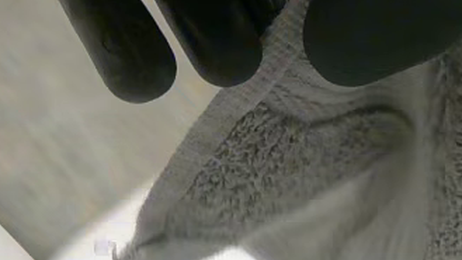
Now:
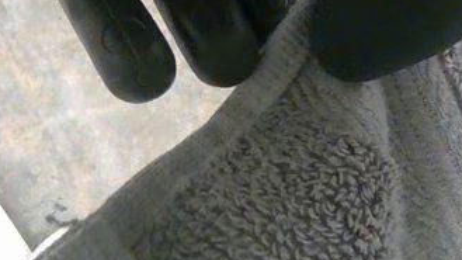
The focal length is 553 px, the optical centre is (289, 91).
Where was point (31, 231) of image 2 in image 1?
[40, 246]
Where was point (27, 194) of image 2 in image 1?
[28, 210]
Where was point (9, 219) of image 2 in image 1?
[15, 242]
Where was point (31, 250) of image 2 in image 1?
out of view
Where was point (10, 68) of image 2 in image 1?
out of view
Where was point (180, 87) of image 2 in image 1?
hidden
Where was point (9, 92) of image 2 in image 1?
out of view
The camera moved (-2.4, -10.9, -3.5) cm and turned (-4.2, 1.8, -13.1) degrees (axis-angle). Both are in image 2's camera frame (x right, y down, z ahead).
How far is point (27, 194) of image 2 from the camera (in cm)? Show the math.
Same point in image 1: (28, 210)
Lens distortion: small
With the camera's turn undone = (28, 210) rotated by (4.2, -1.8, 13.1) degrees = (-7, 106)
Parallax in y = 106 - 194 = -88 px
Pixels from centre = 106 - 91 = 15 px
Depth = (focal length · move down - pixels from centre · move ahead) / parallax = (553 · (-10.9) - 15 · (-3.5)) / (-88) = (-6027.7 - (-52.5)) / (-88) = -5975.2 / (-88) = 67.9 cm
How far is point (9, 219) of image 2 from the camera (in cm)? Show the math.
Same point in image 1: (15, 242)
Lens distortion: small
With the camera's turn undone = (15, 242) rotated by (4.2, -1.8, 13.1) degrees = (-26, 134)
Parallax in y = 134 - 219 = -85 px
Pixels from centre = 134 - 91 = 43 px
Depth = (focal length · move down - pixels from centre · move ahead) / parallax = (553 · (-10.9) - 43 · (-3.5)) / (-85) = (-6027.7 - (-150.5)) / (-85) = -5877.2 / (-85) = 69.1 cm
